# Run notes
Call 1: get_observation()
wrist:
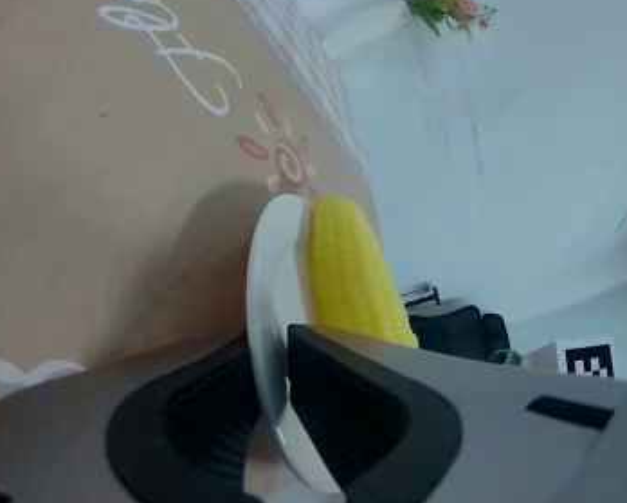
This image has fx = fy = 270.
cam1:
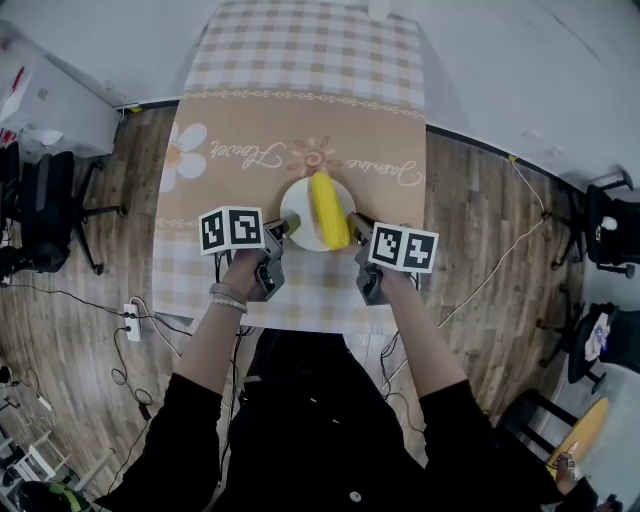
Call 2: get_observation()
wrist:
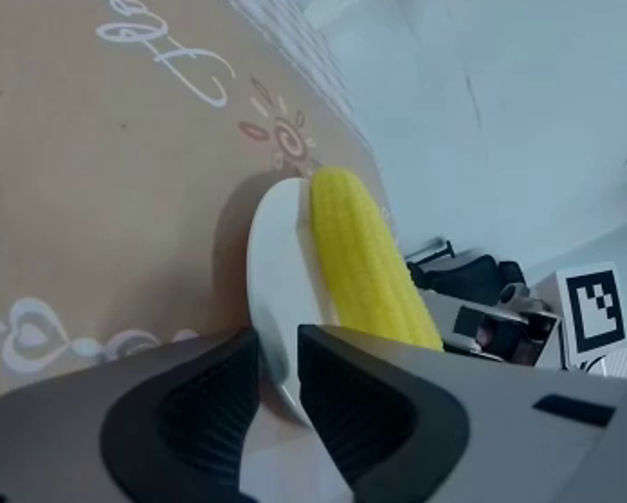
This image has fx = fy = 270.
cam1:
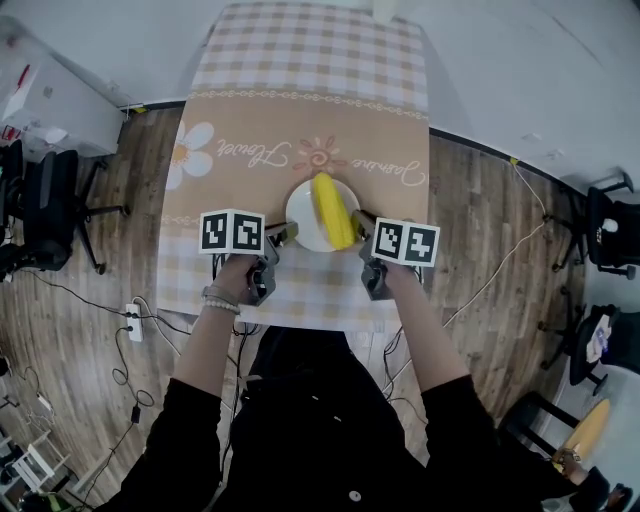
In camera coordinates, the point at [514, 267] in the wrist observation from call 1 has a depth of 1.8 metres.
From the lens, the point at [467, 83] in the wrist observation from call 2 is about 0.7 metres away.
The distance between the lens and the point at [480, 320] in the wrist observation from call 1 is 2.0 metres.
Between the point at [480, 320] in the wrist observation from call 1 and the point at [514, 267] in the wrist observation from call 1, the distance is 0.5 metres.
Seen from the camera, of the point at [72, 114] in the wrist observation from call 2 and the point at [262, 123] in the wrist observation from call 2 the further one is the point at [262, 123] in the wrist observation from call 2.
